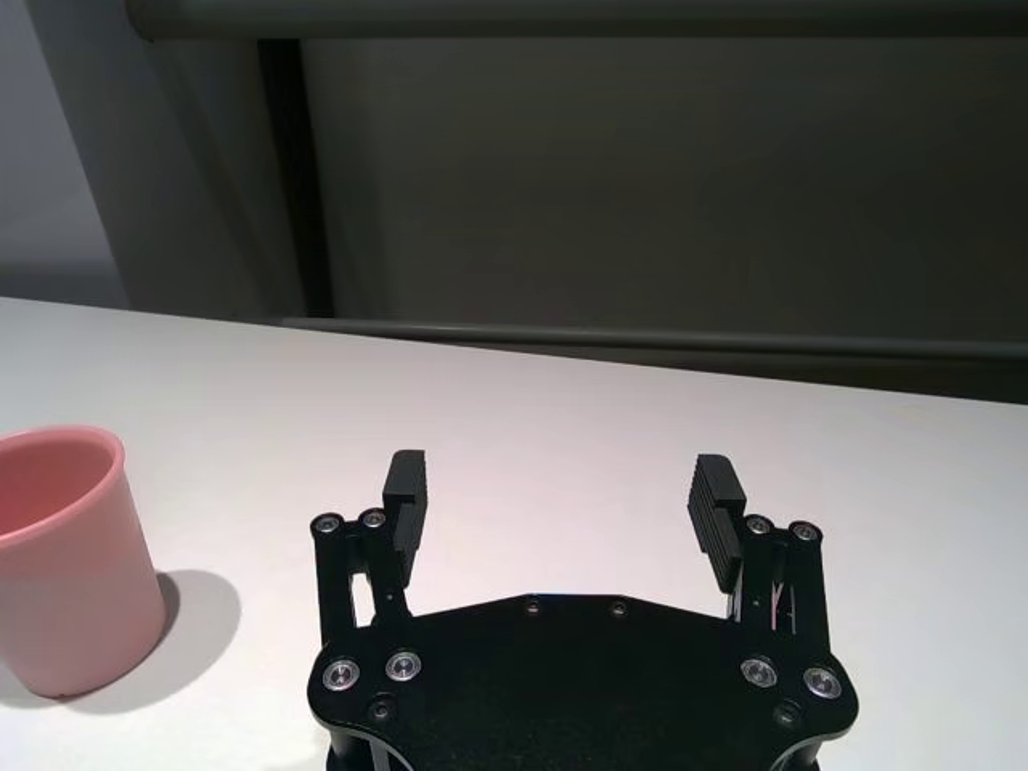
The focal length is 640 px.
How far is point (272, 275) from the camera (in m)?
0.898
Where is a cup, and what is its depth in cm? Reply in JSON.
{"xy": [61, 554], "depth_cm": 20.5}
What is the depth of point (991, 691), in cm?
24.1
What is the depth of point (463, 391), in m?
0.432
